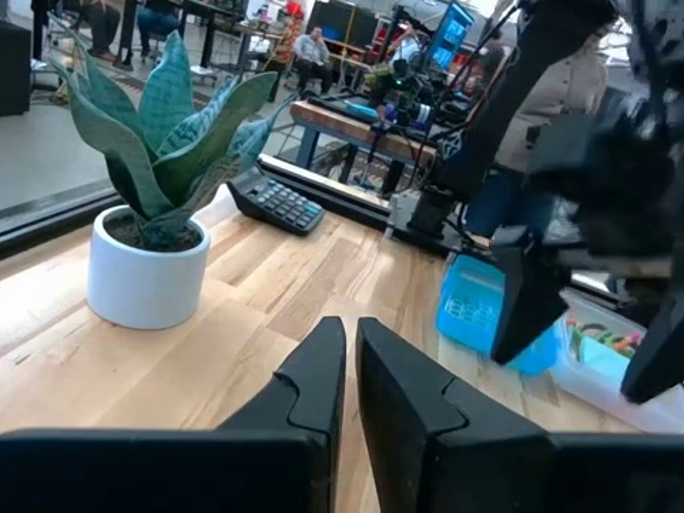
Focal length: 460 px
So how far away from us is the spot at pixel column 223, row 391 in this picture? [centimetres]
35.5 centimetres, roughly.
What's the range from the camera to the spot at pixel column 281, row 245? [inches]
That's 24.5 inches.
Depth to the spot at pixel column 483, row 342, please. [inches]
It's 20.7 inches away.
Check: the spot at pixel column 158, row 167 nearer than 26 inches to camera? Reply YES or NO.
YES
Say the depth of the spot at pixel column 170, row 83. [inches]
Roughly 15.6 inches from the viewpoint.
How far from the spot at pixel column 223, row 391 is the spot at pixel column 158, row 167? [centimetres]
About 17.6 centimetres.
